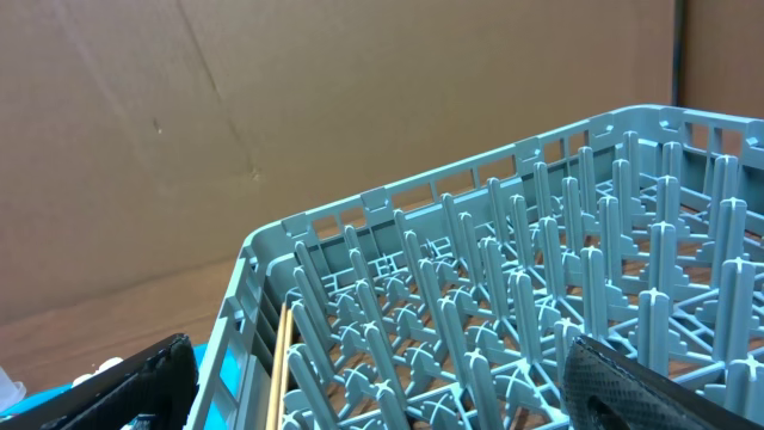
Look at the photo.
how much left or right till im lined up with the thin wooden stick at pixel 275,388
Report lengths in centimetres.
left 8.1 centimetres

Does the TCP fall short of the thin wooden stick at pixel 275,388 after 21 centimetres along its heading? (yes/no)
no

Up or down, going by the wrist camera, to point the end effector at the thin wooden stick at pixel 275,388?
down

